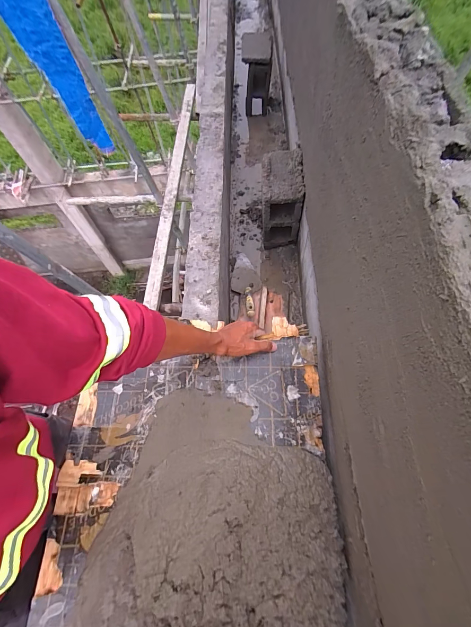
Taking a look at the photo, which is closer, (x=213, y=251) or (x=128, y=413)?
(x=128, y=413)

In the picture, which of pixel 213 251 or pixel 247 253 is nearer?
pixel 213 251

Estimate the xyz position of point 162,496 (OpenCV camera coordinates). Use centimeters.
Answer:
(-12.7, 31.6, 51.5)

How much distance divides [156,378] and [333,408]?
36.8 cm

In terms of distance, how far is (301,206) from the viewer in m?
0.941

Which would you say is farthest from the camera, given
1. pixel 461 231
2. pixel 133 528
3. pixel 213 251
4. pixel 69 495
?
pixel 213 251

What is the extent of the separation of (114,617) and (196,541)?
16.9cm

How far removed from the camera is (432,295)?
28.2 cm

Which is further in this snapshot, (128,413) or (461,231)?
(128,413)

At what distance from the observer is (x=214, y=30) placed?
131.5 cm

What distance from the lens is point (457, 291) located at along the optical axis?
0.821 ft

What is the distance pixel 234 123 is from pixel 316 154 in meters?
1.007

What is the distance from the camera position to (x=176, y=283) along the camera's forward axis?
6.820ft

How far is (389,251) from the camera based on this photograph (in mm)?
366

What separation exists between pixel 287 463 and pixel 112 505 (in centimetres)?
32.4

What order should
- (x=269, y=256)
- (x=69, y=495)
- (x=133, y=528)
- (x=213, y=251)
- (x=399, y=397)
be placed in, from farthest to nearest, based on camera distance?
(x=269, y=256) → (x=213, y=251) → (x=69, y=495) → (x=133, y=528) → (x=399, y=397)

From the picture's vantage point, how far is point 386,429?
37.5 centimetres

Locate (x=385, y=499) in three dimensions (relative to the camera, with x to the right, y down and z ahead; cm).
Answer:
(18.9, 23.5, 37.7)

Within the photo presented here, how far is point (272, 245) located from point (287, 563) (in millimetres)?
929

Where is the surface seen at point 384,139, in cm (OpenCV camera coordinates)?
(18.7, -21.8, 37.5)

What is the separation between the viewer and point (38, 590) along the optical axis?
48.6 cm

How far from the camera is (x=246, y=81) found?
5.059 ft

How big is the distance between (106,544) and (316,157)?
0.914 metres
